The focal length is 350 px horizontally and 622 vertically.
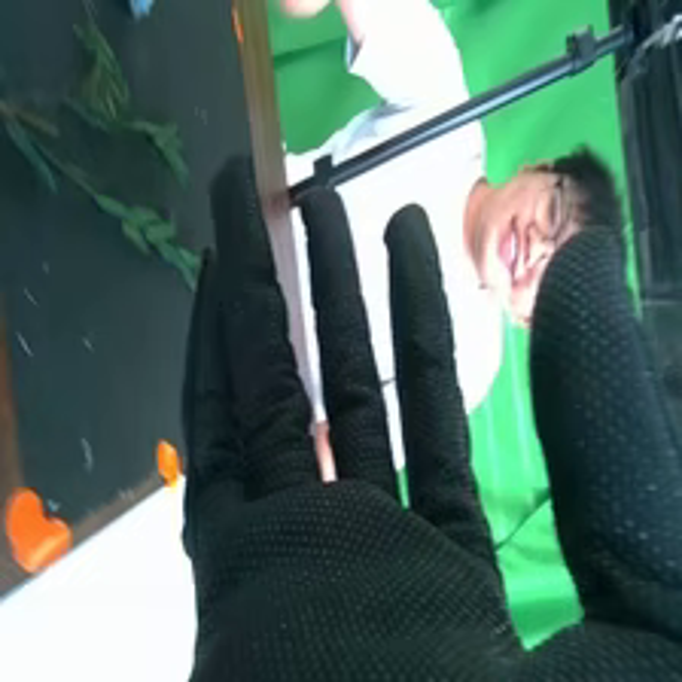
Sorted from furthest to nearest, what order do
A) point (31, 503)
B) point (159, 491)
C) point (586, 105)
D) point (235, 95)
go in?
point (586, 105), point (235, 95), point (159, 491), point (31, 503)

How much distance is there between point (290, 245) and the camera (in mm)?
518

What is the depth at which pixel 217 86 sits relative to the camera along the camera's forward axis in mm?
334

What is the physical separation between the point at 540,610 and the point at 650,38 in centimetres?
121.2

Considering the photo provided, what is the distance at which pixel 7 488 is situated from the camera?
139mm

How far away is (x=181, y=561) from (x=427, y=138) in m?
0.471

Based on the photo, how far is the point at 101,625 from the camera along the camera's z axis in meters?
0.168

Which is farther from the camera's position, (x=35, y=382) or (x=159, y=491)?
(x=159, y=491)

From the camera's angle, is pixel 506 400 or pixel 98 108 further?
pixel 506 400

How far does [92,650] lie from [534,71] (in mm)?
591

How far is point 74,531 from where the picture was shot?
161mm

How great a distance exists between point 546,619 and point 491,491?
32.6 centimetres

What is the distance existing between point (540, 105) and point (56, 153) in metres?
1.318

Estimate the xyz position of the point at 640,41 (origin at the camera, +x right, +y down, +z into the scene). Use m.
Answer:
(0.399, -0.225, 0.460)

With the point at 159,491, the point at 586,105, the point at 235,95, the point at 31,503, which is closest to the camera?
the point at 31,503

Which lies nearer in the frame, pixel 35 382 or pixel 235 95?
pixel 35 382

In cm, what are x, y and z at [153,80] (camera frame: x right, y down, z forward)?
(-13.6, -10.4, 24.4)

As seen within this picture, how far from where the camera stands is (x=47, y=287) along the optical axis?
15.9cm

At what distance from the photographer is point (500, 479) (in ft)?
4.346

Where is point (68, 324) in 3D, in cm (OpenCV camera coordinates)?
(-13.6, -0.4, 16.8)

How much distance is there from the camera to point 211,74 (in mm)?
325

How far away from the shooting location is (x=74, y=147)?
179 mm

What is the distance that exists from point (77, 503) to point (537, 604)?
1.520m
